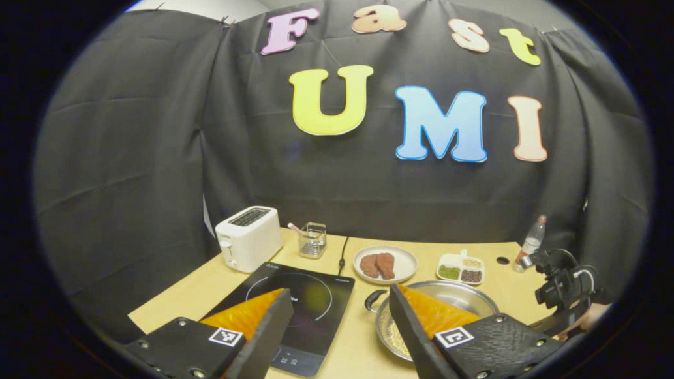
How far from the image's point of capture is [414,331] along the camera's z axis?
80mm

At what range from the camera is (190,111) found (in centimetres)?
81.8

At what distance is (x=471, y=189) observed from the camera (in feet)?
2.382

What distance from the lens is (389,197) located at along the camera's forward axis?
2.688 ft

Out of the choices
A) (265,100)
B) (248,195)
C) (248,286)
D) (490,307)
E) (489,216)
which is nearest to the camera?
(490,307)

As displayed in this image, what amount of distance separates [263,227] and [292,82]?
2.236ft

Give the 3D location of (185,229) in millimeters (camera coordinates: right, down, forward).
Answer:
(-762, 227, 833)

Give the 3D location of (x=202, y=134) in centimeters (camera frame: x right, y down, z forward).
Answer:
(-74.5, -34.1, 94.7)

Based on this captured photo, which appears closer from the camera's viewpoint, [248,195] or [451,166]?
[451,166]

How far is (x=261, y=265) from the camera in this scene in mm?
589

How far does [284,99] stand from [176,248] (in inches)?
37.92

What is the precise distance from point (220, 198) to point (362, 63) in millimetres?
1029

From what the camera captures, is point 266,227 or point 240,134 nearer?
point 266,227

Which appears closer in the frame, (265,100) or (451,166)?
(451,166)

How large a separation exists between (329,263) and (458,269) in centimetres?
43.7

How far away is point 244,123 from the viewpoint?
2.905ft

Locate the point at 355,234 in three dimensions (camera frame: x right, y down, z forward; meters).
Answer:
(0.082, 0.225, 0.895)

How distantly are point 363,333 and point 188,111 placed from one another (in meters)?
1.244

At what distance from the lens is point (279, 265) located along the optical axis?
0.602 m

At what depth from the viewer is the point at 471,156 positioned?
2.280 feet

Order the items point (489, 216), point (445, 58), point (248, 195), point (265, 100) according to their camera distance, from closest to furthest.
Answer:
1. point (445, 58)
2. point (489, 216)
3. point (265, 100)
4. point (248, 195)

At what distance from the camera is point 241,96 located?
856 millimetres

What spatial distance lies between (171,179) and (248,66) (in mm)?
731
